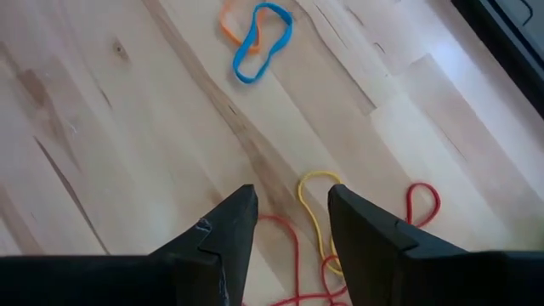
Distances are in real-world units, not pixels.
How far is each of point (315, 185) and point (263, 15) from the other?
0.148 metres

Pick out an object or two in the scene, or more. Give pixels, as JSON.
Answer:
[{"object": "blue band", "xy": [265, 31]}, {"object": "yellow band", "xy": [319, 202]}]

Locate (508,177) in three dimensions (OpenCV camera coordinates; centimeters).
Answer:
(20.2, 2.2, 23.2)

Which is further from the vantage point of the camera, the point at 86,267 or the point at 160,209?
the point at 160,209

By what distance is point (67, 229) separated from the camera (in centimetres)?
19.0

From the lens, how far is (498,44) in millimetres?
244

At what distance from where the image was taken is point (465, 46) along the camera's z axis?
0.249 metres

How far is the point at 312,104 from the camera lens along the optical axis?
225 millimetres

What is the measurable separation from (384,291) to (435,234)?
185mm

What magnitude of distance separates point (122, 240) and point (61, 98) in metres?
0.115

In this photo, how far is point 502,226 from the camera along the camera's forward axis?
0.225 meters

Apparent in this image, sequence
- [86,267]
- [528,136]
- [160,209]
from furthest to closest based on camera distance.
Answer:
1. [528,136]
2. [160,209]
3. [86,267]

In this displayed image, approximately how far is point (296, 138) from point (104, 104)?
5.82 inches

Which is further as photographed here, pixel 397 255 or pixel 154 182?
pixel 154 182

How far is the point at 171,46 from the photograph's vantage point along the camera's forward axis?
8.64 inches

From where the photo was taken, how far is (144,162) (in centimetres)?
20.3

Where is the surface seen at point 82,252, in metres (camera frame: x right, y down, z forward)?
(-0.130, 0.069, 0.189)

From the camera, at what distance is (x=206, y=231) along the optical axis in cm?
6.7
